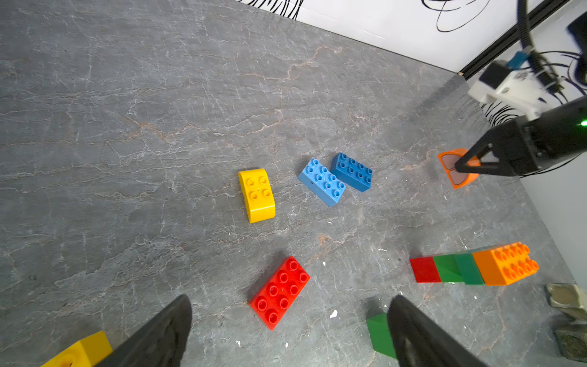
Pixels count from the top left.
Before I do anything, I need to know how wide the light blue brick at (316, 177) is.
=> about 3.6 cm
Before I do anything, I need to know how wide the red oblong studded plastic brick at (272, 301) is.
=> about 3.4 cm
longest dimension the light blue brick at (316, 177)
=> about 6.3 cm
What is the depth value of the light blue brick at (316, 177)?
=> about 28.1 cm
camera to the red oblong studded plastic brick at (272, 301) distance pls
=> about 21.0 cm
